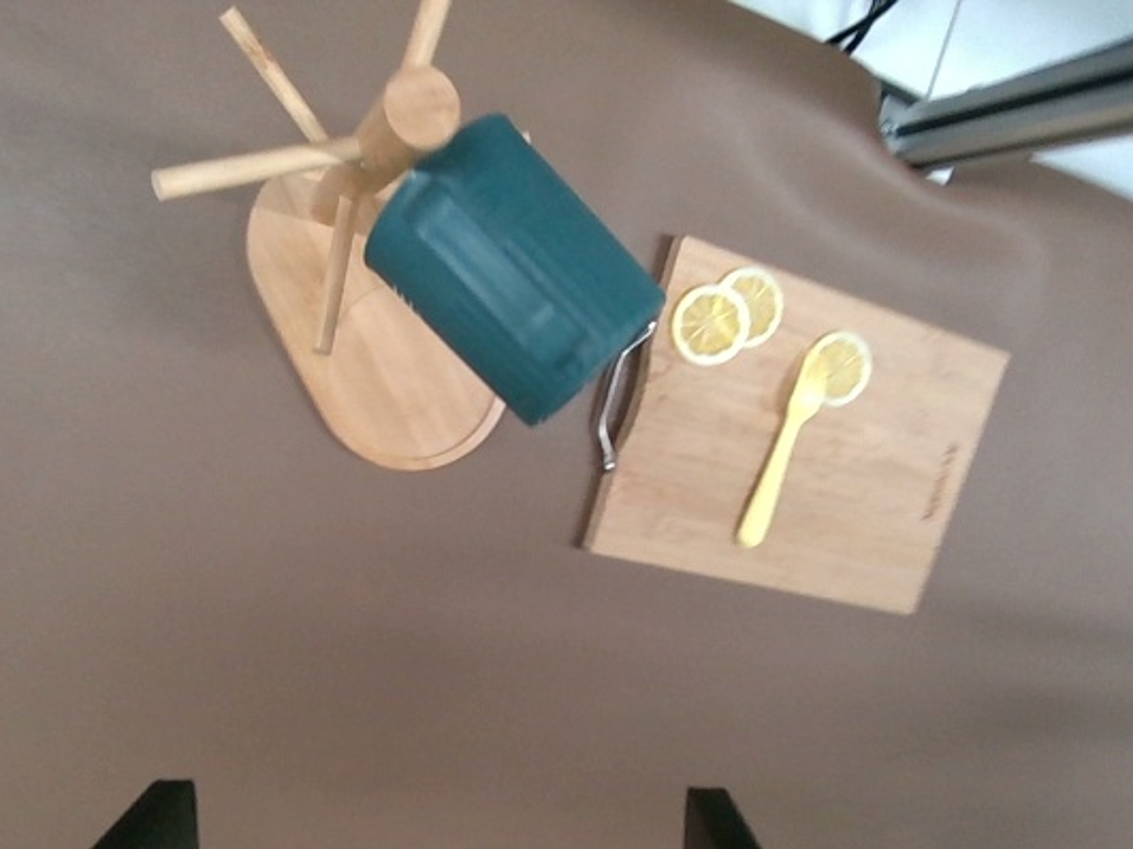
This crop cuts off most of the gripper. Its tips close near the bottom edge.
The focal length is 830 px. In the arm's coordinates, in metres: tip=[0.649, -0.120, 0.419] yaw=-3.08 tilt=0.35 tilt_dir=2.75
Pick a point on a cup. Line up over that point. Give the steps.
Cup: pixel (511, 269)
Where the gripper would land: (281, 473)
Gap right in the image ≈ 0.052 m
Gap up in the image ≈ 0.113 m
Image right, in the arm's axes = (cos(yaw), sin(yaw)) = (cos(-3.08), sin(-3.08)) = (-0.998, -0.062)
Image up, in the arm's axes = (-sin(yaw), cos(yaw)) = (0.062, -0.998)
Move = gap right × image right + gap up × image up = 0.052 × (-0.998, -0.062) + 0.113 × (0.062, -0.998) = (-0.045, -0.116) m
Goal = tip + move = (0.649, -0.120) + (-0.045, -0.116) = (0.604, -0.236) m
Distance to move = √((-0.045)² + (-0.116)²) = 0.124 m
Already lined up (within 0.02 m)? 0.124 ≥ 0.02, so no
